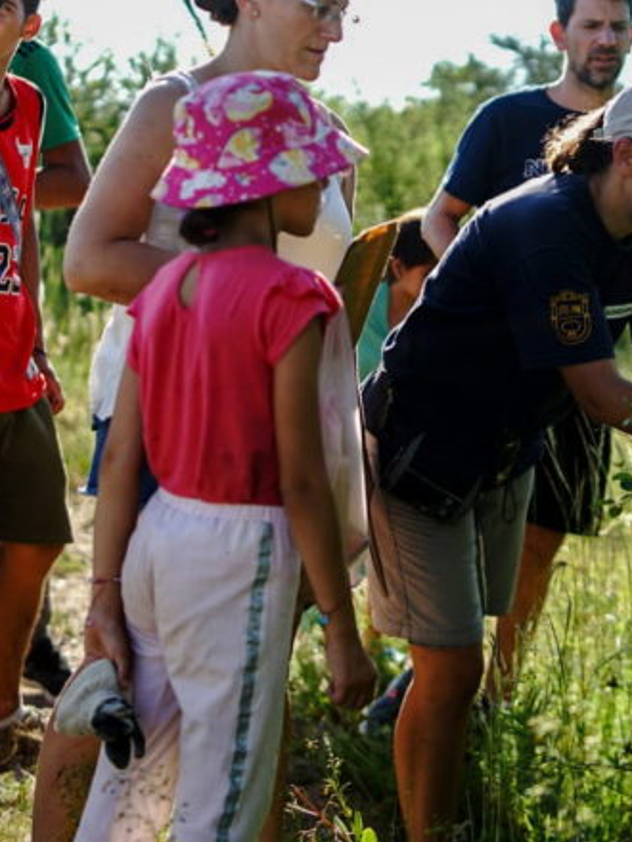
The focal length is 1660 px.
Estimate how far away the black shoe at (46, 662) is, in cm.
548.4
